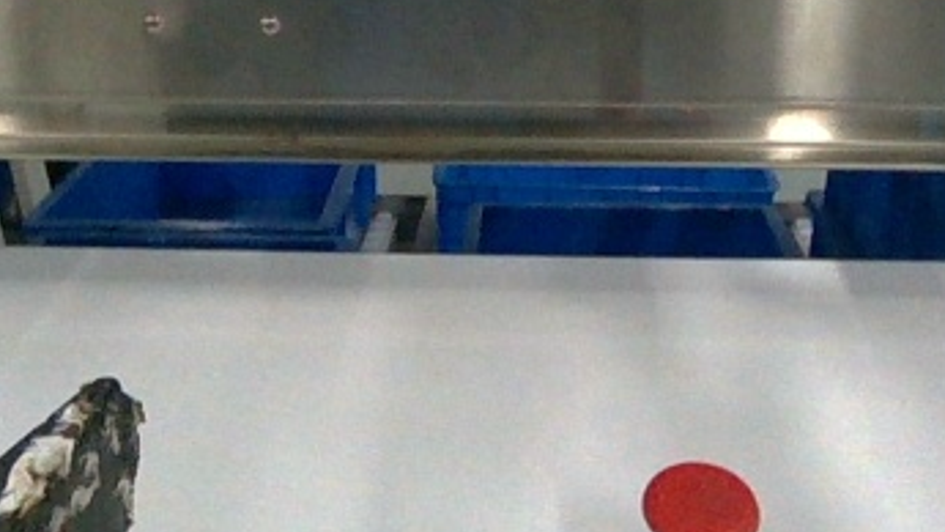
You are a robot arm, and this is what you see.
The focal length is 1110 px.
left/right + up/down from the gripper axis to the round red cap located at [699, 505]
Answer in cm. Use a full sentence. To center the round red cap located at [699, 505] on the tool axis, the gripper moves 6cm to the right and 21cm down.
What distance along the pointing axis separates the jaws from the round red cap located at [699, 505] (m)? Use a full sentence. The forward distance from the fingertips along the gripper's axis to the round red cap located at [699, 505] is 0.18m.
